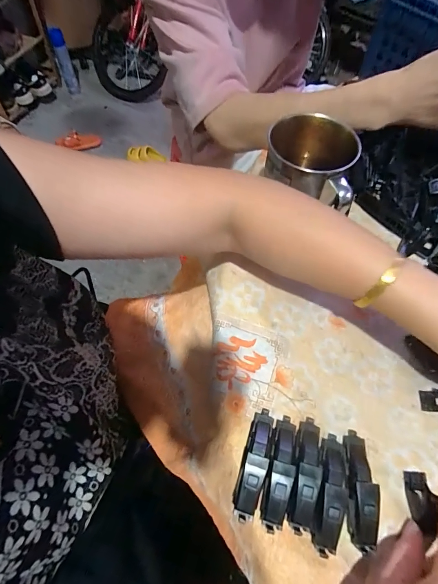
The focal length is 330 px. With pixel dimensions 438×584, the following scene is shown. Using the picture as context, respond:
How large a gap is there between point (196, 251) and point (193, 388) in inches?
6.62

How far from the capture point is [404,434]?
0.29 metres

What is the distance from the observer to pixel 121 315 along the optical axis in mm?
446

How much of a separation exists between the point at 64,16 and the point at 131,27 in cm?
29.2

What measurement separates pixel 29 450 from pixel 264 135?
439mm

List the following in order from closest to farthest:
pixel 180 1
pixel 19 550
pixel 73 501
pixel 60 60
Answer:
pixel 19 550 < pixel 73 501 < pixel 180 1 < pixel 60 60

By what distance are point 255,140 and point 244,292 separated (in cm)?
23.8

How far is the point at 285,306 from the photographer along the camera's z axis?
0.34 metres

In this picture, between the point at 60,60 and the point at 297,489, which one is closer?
the point at 297,489

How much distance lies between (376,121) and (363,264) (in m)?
0.23

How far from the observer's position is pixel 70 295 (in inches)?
10.62

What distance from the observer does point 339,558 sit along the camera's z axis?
0.24 metres

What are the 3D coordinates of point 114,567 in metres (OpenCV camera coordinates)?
(-0.110, 0.292, 0.344)

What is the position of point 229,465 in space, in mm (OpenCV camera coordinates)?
(9, 148, 278)

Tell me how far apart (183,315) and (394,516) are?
0.908 feet

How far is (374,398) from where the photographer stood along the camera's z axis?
0.990 feet

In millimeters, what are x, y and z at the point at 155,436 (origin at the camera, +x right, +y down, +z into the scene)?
(-80, 183, 411)

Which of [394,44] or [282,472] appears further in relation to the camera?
[394,44]

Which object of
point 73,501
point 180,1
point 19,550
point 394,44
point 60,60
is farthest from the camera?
point 60,60

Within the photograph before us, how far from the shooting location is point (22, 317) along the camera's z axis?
0.23 m

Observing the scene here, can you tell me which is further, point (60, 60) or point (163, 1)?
point (60, 60)

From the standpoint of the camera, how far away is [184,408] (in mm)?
373

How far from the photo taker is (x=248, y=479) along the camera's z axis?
254mm
